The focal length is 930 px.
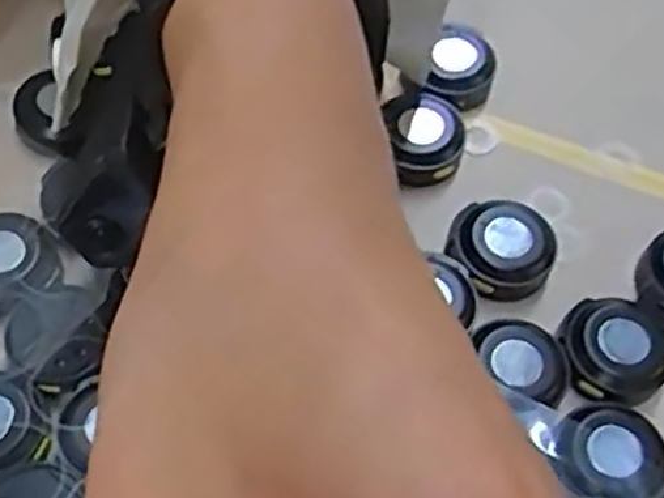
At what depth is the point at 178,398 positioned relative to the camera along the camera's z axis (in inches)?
4.98

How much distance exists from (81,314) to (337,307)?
0.457ft

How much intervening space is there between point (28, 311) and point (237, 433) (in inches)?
5.78

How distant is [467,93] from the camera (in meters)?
0.309

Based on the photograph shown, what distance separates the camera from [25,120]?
28.4cm

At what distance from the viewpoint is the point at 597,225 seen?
0.982 ft

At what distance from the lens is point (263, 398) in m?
0.123

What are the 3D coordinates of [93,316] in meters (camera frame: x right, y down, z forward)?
(-0.066, 0.019, 0.251)

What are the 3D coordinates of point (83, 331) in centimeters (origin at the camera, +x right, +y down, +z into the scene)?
(-6.9, 2.3, 24.9)

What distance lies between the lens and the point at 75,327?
0.249m

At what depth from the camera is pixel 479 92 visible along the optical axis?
1.023ft

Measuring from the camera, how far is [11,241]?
10.23 inches

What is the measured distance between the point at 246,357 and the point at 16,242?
0.513ft

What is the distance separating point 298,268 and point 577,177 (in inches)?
7.40

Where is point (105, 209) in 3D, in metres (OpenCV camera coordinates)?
(-0.054, -0.009, 0.216)

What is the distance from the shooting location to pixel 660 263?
0.914 ft
